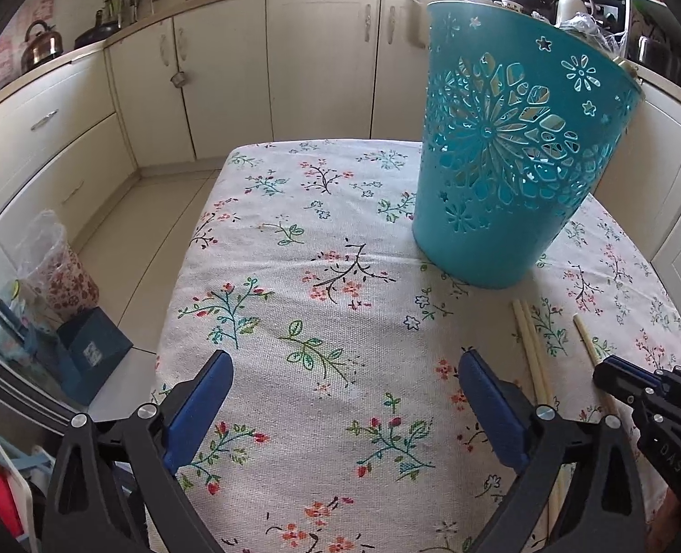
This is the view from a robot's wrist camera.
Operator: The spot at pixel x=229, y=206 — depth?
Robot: 8.2 inches
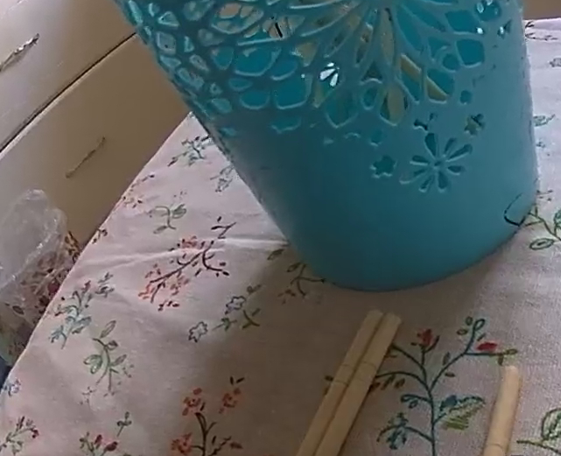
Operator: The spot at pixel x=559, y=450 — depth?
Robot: 4.2 inches
